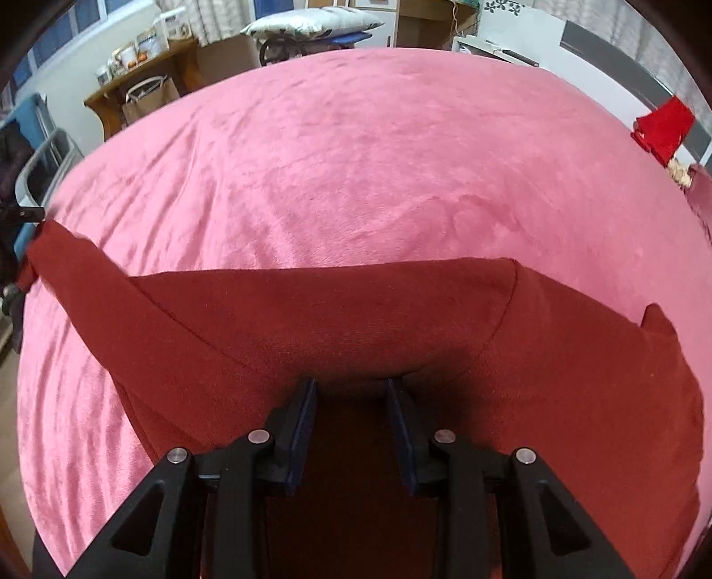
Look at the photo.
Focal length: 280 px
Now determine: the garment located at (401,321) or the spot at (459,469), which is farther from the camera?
garment located at (401,321)
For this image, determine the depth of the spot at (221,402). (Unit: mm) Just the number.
101
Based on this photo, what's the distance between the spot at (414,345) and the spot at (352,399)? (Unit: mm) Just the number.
35
